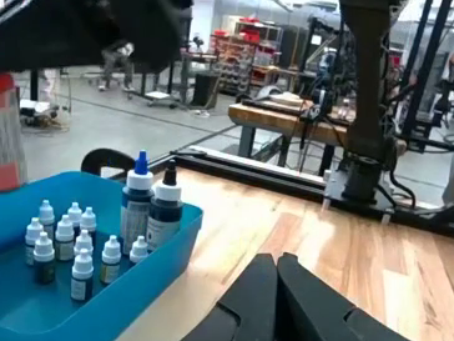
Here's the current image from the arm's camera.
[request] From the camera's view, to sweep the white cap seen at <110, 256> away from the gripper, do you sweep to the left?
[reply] yes
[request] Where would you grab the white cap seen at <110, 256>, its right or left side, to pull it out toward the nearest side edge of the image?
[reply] left
